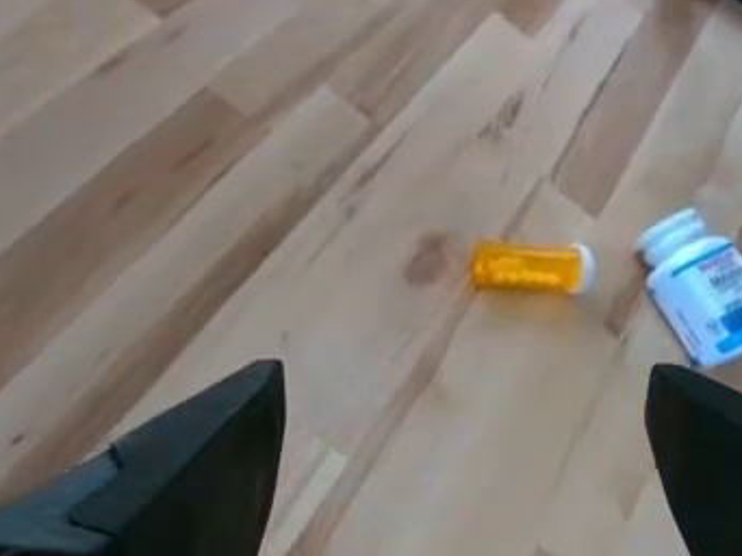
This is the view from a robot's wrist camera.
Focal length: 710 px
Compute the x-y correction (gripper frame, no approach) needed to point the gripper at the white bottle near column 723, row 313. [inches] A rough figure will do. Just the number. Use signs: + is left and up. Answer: [-6, -4]
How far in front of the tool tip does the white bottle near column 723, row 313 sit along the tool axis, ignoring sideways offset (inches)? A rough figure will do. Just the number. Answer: 10
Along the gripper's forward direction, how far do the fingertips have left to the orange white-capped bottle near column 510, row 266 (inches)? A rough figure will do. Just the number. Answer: 10
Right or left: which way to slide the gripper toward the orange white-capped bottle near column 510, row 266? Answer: right
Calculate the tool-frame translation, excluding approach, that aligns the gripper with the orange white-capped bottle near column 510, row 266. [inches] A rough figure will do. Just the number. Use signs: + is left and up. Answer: [-2, -3]
